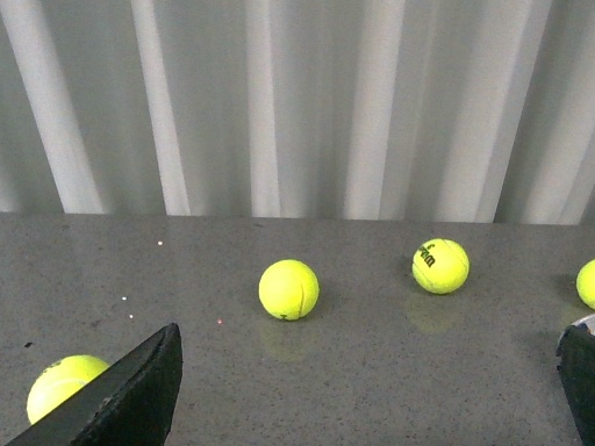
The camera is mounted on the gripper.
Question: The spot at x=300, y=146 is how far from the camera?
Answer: 26.9in

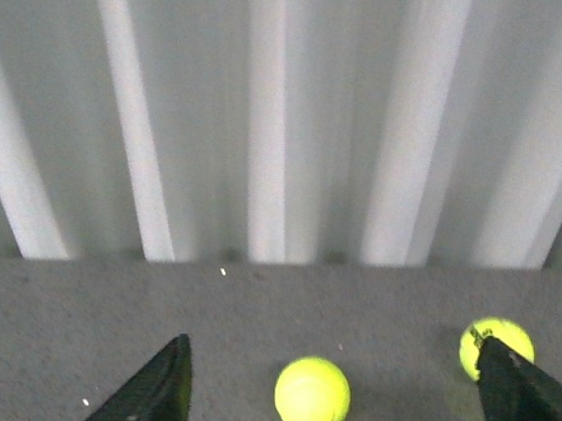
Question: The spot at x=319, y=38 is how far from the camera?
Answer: 19.9in

